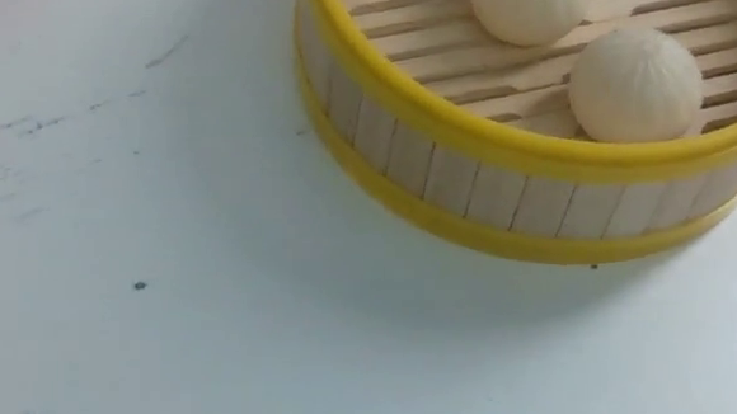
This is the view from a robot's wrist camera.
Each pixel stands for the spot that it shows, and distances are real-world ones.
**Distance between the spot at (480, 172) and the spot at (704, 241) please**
11.0 centimeters

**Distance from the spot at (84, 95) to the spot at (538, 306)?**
20.4 centimeters

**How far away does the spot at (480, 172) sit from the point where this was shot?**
42.3 centimeters

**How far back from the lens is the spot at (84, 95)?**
48.1 centimeters

